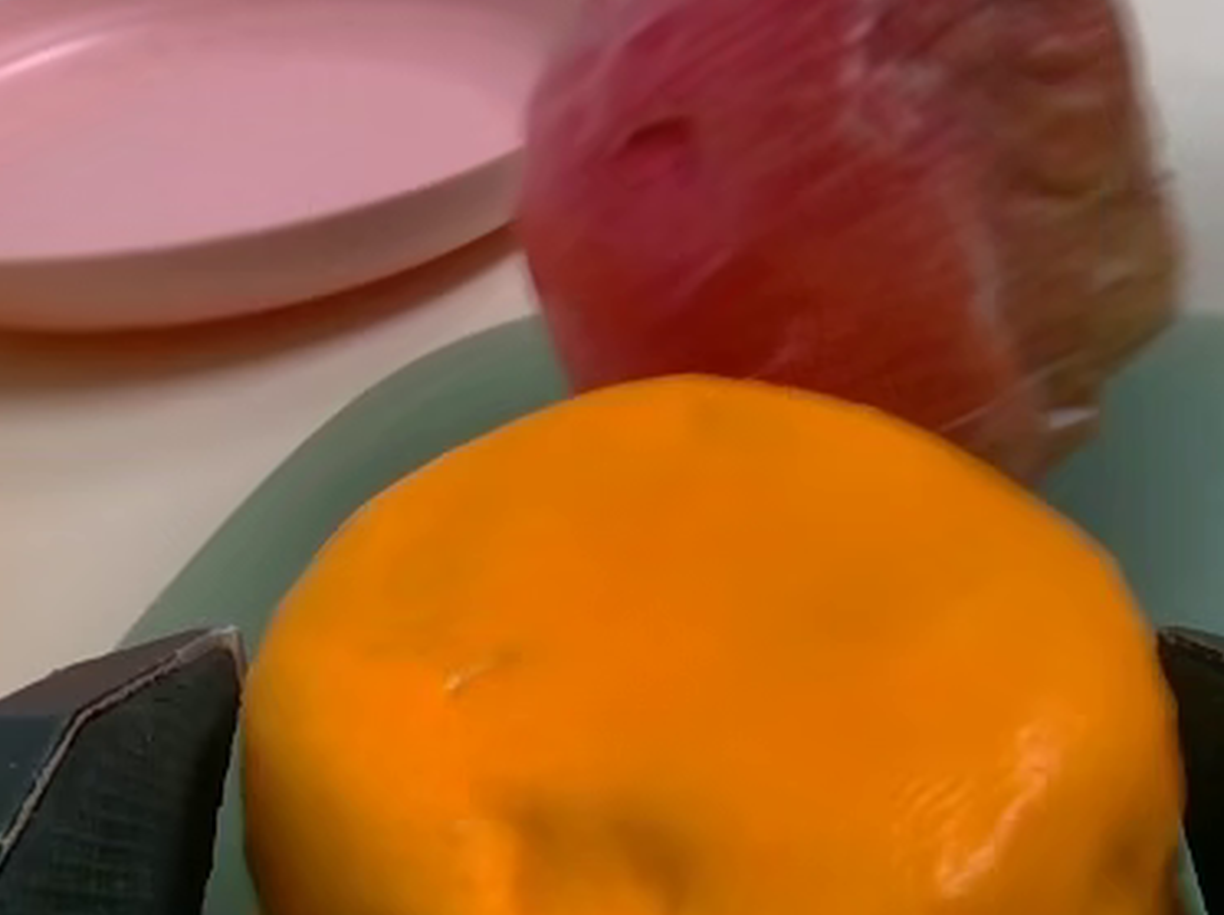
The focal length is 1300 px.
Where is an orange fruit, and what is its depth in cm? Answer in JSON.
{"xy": [726, 854], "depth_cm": 6.6}
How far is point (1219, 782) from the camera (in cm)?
8.7
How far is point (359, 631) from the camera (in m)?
0.083
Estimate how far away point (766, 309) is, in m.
0.122
